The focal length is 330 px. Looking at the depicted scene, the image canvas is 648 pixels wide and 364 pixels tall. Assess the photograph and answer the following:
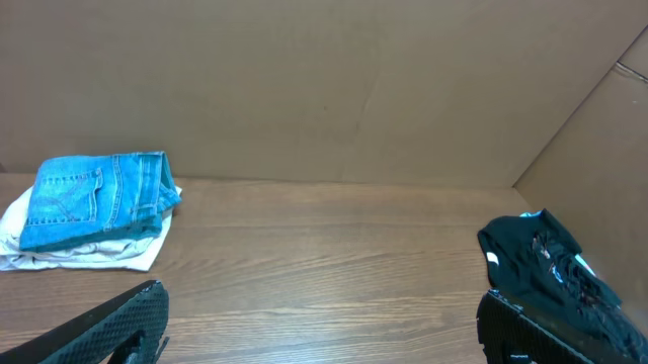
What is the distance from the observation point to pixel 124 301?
0.250ft

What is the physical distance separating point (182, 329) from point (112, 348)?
59.6 cm

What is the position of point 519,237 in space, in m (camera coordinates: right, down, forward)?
(0.575, 0.160, 0.961)

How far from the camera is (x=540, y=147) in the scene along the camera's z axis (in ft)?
3.433

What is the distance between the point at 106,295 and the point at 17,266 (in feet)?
0.525

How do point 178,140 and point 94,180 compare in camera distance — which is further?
point 178,140

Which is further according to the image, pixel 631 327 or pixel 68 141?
pixel 631 327

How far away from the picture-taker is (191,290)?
63.9 cm

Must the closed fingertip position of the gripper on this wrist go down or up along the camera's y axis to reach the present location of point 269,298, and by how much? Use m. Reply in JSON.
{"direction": "down", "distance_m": 0.201}

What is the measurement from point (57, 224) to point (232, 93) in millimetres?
413

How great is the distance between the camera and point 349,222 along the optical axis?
870mm

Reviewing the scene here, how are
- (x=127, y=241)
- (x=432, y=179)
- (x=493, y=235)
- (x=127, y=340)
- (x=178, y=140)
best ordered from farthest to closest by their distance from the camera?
(x=432, y=179), (x=493, y=235), (x=178, y=140), (x=127, y=241), (x=127, y=340)

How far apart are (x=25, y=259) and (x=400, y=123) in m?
0.841

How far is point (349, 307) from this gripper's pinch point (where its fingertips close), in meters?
0.639

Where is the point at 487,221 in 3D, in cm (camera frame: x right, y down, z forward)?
(49.8, 11.9, 100.2)

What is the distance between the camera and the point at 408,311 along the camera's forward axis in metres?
0.713

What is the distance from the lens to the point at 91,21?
569 mm

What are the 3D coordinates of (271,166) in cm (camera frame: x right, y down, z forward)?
(-14.2, -4.5, 88.3)

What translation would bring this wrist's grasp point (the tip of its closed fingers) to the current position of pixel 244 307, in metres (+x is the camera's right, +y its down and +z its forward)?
(-0.155, 0.210, 0.543)

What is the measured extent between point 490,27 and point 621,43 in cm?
39.3

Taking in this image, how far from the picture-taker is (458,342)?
2.248ft

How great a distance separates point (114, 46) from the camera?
23.73 inches

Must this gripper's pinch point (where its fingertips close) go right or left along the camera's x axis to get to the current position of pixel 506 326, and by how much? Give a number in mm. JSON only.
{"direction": "right", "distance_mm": 46}

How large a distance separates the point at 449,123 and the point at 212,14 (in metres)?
0.642

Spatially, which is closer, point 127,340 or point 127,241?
point 127,340

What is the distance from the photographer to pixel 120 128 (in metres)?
0.724

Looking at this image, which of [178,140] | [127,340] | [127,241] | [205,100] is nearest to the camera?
[127,340]
